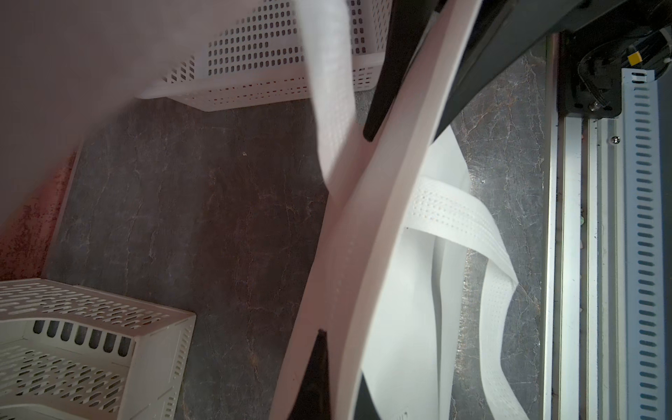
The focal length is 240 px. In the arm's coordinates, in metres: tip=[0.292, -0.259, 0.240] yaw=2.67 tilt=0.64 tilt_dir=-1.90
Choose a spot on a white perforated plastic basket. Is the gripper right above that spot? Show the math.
White perforated plastic basket: pixel (94, 350)
Where the gripper would land: (351, 277)
Gap right in the picture: about -0.362 m
Gap up in the picture: about -0.097 m
Picture right, in the arm's axes = (cos(yaw), sin(yaw)) = (cos(2.67), sin(2.67)) = (-0.891, 0.454)
Picture up, in the arm's axes = (-sin(yaw), cos(yaw)) = (-0.454, -0.891)
Move = gap right * picture right + gap up * picture up = -0.362 * (-0.891, 0.454) + (-0.097) * (-0.454, -0.891) = (0.367, -0.078) m
Target = tip + move = (0.292, -0.259) + (0.367, -0.078) = (0.659, -0.337) m
Distance to move = sqrt(0.367^2 + (-0.078)^2) = 0.375 m
Lined up (within 0.02 m)? 0.375 >= 0.02, so no
